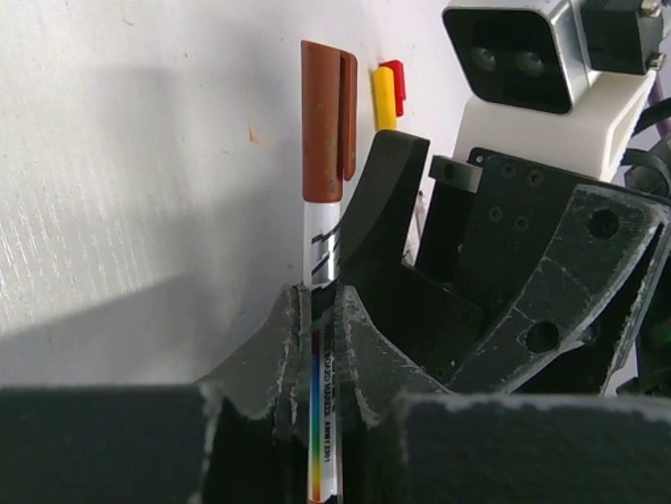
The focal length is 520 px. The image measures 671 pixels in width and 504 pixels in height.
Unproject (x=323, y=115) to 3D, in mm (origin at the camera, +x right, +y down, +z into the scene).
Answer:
(-3, -34, 128)

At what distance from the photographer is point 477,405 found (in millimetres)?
34

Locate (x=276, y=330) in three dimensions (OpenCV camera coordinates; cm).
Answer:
(-1.2, 1.6, 10.6)

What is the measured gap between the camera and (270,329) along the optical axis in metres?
0.107

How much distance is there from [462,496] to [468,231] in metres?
0.155

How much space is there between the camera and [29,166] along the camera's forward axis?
12.2 cm

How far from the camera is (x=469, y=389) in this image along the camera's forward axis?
13.4 cm

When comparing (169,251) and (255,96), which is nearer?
(169,251)

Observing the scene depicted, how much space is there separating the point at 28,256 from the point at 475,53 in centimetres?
14.6

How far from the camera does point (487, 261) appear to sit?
175 millimetres

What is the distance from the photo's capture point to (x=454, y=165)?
0.189 metres

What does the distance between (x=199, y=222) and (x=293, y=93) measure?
88mm

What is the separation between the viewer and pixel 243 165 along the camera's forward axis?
19.5 centimetres

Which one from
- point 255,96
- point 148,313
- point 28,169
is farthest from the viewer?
point 255,96

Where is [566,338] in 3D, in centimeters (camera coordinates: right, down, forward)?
(5.7, 2.1, 13.0)

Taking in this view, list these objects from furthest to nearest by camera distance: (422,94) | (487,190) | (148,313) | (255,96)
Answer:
(422,94), (255,96), (487,190), (148,313)

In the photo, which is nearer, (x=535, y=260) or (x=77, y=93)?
(x=77, y=93)

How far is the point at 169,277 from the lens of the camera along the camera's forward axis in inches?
6.27

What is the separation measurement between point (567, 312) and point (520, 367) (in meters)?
0.018

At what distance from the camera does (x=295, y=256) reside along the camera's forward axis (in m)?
0.223

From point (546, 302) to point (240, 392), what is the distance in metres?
0.092

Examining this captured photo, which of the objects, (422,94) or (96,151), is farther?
(422,94)

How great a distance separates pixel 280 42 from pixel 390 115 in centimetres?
10.3
